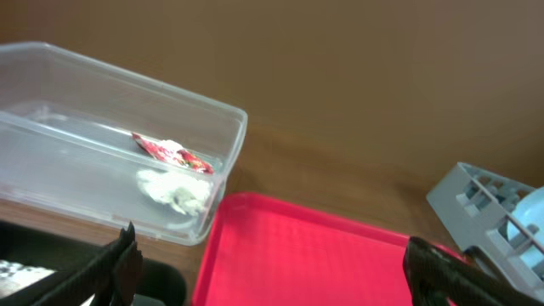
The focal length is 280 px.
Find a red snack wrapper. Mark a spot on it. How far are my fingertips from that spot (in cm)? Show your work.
Where the fingertips would meet: pixel (269, 251), depth ≈ 9.5 cm
Red snack wrapper: pixel (167, 151), depth ≈ 41.4 cm
Forward = object depth - fingertip depth = 41.4 - 9.5 = 31.9 cm
Right of the fingertips ≈ -15.7 cm
Down from the fingertips ≈ -3.7 cm
Total distance = √(forward² + right² + down²) = √(31.9² + (-15.7)² + (-3.7)²) = 35.7 cm
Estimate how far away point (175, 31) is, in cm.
53.5
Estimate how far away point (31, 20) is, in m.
0.522
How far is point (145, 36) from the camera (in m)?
0.539
